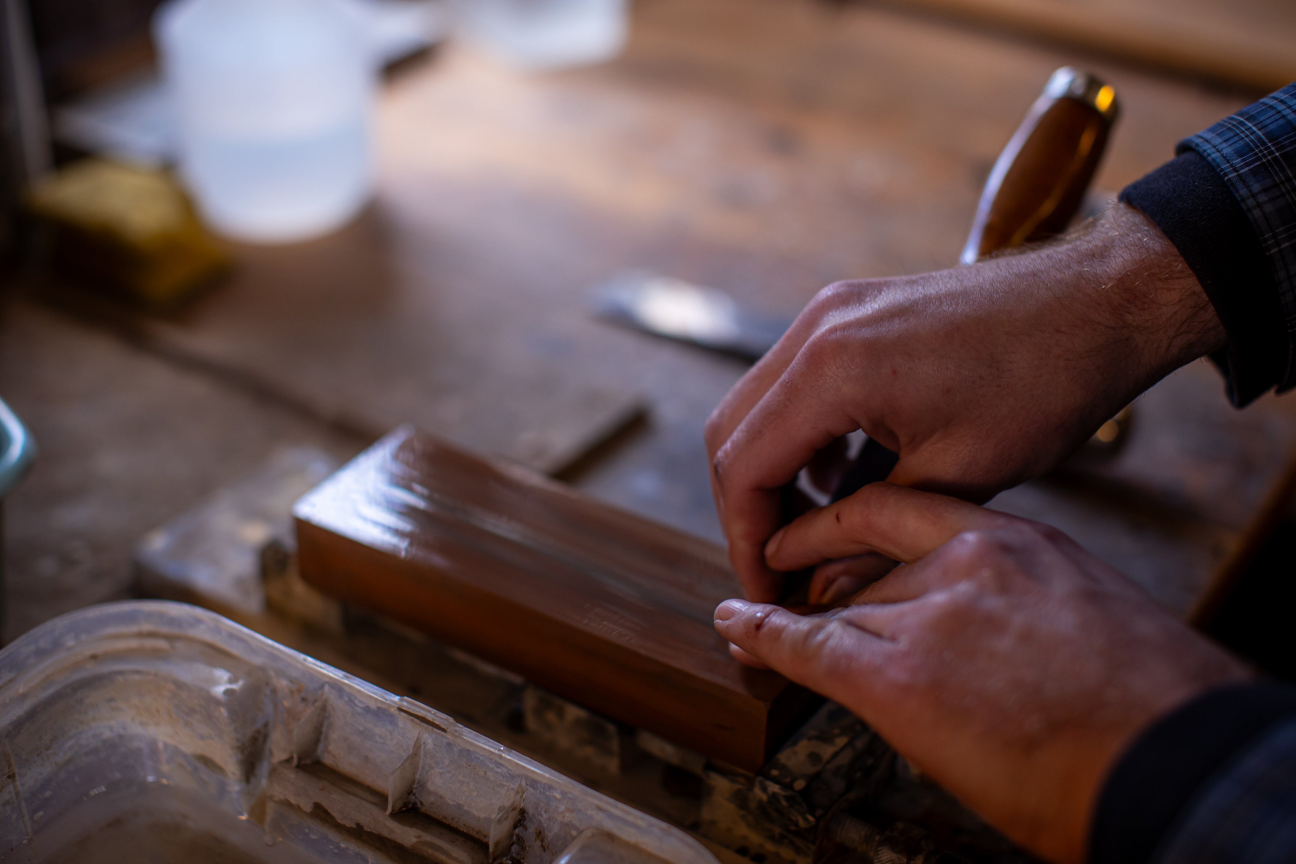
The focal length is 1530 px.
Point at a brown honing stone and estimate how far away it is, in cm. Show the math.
Pixel: (546, 591)
Edges: (320, 486), (802, 715)
Size in pixels = sqrt((802 - 320)**2 + (715 - 486)**2) = 534 px
True size ~ 18.3 cm
Depth = focal length * true size / size in pixels = 1530 * 18.3 / 534 = 52.4 cm
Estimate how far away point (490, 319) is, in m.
0.858
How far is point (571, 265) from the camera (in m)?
0.927
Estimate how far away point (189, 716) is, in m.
0.483
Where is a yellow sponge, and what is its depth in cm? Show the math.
Pixel: (127, 232)
Edges: (36, 183), (213, 276)
Size in pixels = sqrt((213 - 36)**2 + (276 - 183)**2) = 200 px
True size ~ 11.3 cm
Depth = focal length * true size / size in pixels = 1530 * 11.3 / 200 = 86.4 cm
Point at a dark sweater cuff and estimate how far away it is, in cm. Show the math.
Pixel: (1220, 267)
Edges: (1173, 161), (1274, 384)
Size in pixels = sqrt((1274 - 1173)**2 + (384 - 161)**2) = 245 px
True size ~ 7.9 cm
Depth = focal length * true size / size in pixels = 1530 * 7.9 / 245 = 49.3 cm
